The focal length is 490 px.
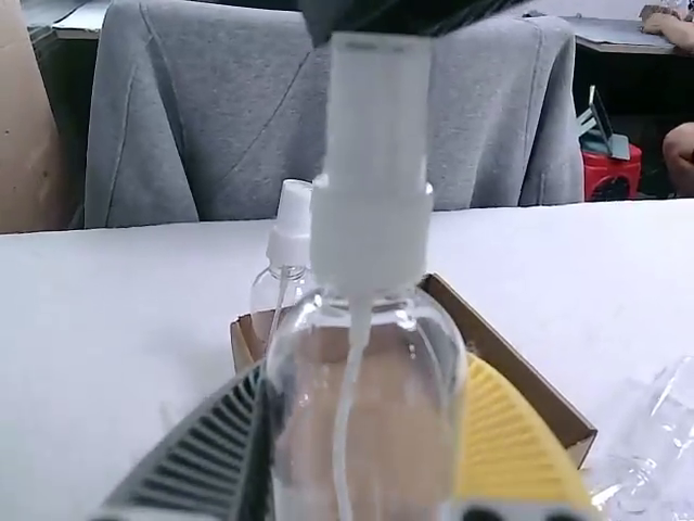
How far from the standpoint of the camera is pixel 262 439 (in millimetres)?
92

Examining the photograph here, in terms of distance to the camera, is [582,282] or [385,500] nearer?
[385,500]

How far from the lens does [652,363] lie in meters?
0.37

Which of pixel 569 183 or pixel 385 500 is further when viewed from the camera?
pixel 569 183

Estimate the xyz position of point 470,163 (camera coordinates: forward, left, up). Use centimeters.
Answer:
(54.2, -14.7, 10.3)

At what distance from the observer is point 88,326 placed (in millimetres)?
358

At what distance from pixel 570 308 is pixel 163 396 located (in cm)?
32.5

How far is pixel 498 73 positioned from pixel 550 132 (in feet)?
0.35

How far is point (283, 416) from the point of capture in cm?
9.3

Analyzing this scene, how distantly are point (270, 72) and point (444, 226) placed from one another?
229 mm

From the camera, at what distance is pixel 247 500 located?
8.0cm

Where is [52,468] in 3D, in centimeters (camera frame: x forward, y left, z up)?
(27.4, 15.8, -11.8)

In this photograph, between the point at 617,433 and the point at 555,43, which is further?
the point at 555,43

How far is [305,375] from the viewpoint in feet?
0.29

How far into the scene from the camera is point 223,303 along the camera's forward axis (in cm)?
38.9

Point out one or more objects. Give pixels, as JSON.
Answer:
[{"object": "clear plastic bottle", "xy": [363, 370]}]

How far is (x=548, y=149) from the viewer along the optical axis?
1.847ft

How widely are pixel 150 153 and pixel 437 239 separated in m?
0.30
